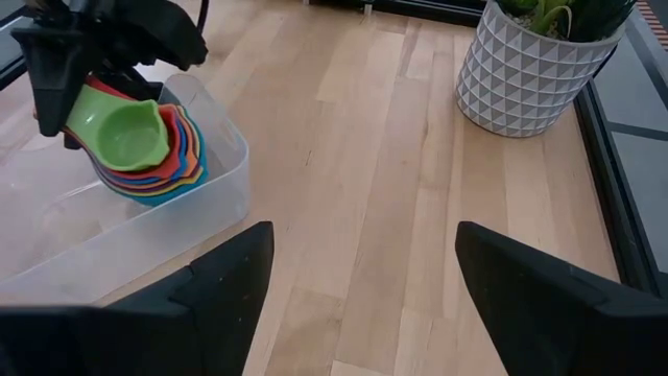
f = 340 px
Nudge the potted plant seen at (546, 41) a little leftward in the picture: are the green measuring cup seen at (117, 124) and the potted plant seen at (546, 41) then further apart or closer together? Answer: Closer together
Which direction would be a mistaken instruction for sliding from the potted plant seen at (546, 41) over to the green measuring cup seen at (117, 124) in this image, left or right? Answer: Right
